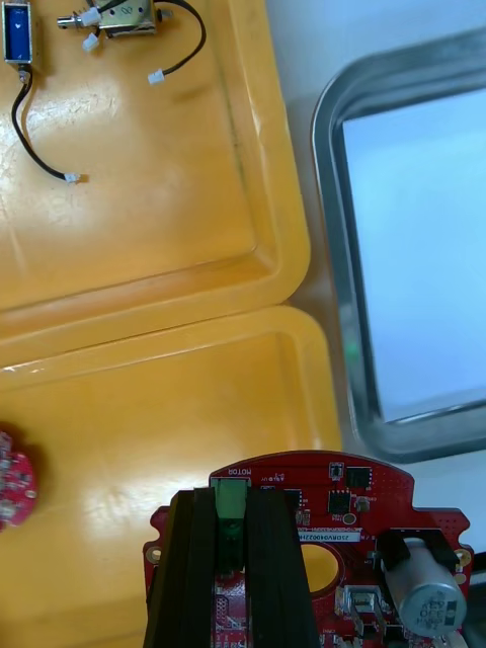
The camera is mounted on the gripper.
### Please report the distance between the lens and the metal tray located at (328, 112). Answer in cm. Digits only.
21.5

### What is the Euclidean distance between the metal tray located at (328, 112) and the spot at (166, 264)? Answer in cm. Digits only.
13.2

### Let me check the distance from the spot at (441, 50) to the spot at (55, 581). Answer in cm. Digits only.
46.3

